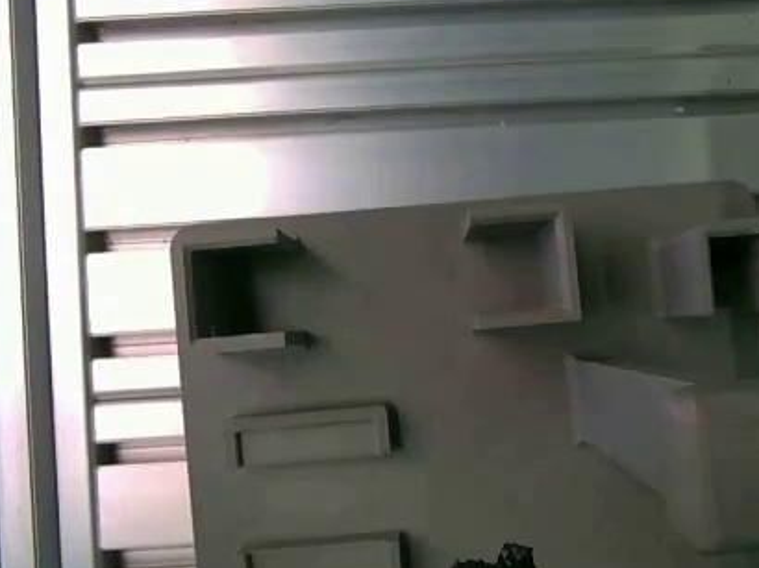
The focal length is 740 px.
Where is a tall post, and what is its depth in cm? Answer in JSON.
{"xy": [711, 454], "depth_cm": 13.1}
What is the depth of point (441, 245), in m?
0.269
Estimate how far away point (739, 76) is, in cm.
28.0
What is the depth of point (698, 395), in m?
0.134
